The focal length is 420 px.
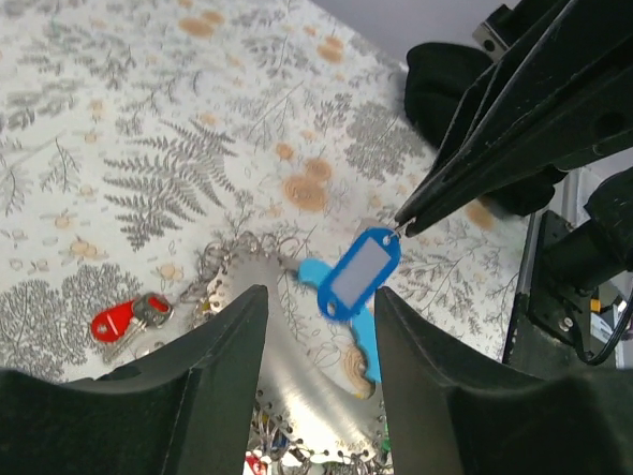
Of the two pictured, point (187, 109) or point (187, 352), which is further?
point (187, 109)

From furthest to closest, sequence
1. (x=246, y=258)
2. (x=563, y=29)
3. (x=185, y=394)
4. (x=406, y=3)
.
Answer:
(x=406, y=3), (x=246, y=258), (x=563, y=29), (x=185, y=394)

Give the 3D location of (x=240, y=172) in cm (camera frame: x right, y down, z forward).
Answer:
(-6.9, -6.0, 38.5)

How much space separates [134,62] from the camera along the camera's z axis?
42.0 centimetres

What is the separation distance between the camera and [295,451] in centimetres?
26.1

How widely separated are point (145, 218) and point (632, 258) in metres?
0.432

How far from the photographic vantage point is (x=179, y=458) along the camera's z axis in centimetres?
6.5

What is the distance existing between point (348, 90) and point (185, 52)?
0.203m

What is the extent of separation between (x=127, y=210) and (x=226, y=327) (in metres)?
0.250

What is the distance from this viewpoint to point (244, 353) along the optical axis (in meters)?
0.112

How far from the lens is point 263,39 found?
1.770 ft

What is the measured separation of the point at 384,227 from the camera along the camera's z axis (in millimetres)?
174

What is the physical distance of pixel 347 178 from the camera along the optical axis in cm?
43.6

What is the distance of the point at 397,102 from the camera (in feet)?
1.870

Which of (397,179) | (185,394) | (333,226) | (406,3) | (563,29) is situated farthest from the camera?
(406,3)

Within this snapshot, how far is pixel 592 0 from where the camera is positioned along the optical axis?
0.375ft

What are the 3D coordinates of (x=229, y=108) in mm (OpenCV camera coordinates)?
(-90, -132, 432)

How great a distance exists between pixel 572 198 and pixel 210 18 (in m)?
0.554

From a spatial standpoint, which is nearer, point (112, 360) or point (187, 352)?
point (187, 352)

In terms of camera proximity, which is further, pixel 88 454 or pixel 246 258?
pixel 246 258

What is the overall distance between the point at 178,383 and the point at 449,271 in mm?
375

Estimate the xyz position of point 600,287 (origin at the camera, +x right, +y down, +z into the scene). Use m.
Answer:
(0.340, 0.060, 0.485)

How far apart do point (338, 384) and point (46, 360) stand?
0.183 m
